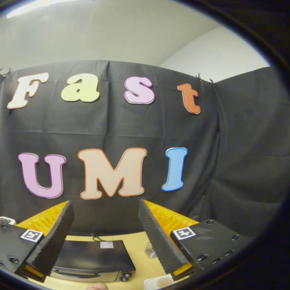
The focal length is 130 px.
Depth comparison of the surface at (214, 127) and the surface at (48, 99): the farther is the surface at (214, 127).
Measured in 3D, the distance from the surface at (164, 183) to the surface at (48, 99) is 0.88 m.
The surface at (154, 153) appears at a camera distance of 0.72 m.
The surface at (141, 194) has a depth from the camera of 0.68 m.
